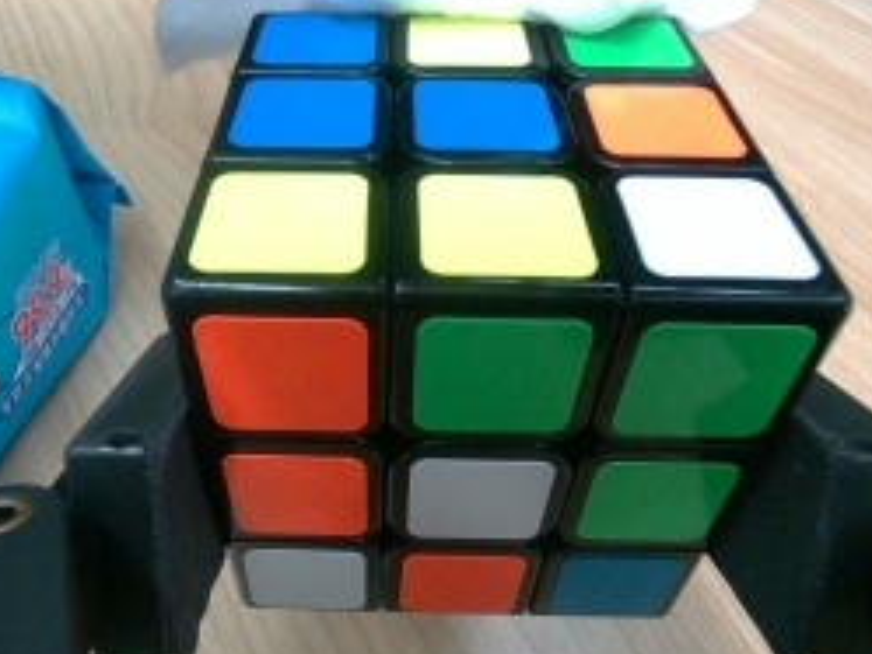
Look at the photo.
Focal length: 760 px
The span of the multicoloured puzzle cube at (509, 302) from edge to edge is 49 millimeters.
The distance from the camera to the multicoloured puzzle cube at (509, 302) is 55 millimeters.
